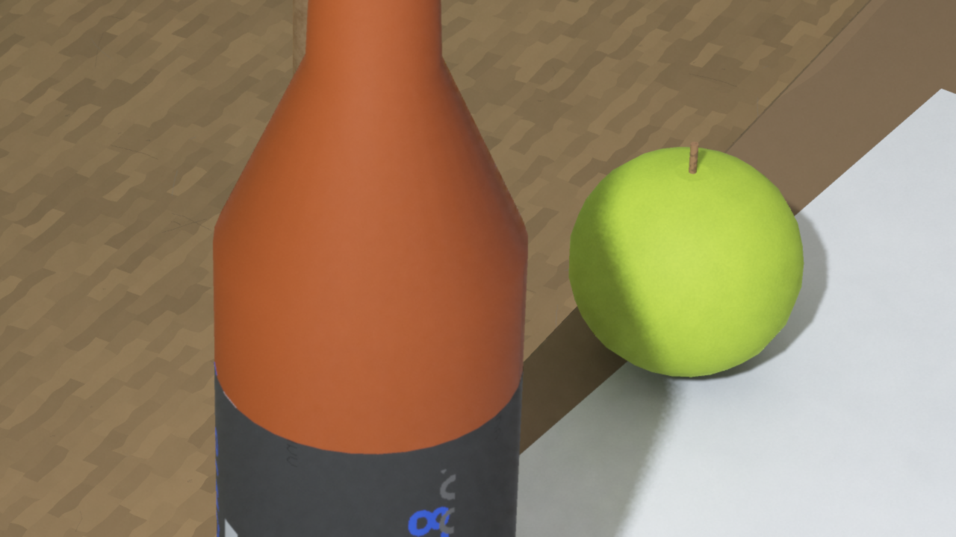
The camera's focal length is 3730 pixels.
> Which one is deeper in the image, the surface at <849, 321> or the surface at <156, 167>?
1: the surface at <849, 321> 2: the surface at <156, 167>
2
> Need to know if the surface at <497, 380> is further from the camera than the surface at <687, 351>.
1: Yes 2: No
2
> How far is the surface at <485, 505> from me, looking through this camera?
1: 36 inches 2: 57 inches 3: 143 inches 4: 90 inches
1
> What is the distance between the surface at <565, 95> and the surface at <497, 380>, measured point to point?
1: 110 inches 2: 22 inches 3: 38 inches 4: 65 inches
4
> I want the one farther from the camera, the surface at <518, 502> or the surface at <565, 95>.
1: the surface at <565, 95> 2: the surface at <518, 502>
1
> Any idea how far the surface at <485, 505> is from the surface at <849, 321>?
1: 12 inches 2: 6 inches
1
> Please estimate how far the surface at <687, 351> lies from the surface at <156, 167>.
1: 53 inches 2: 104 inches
1
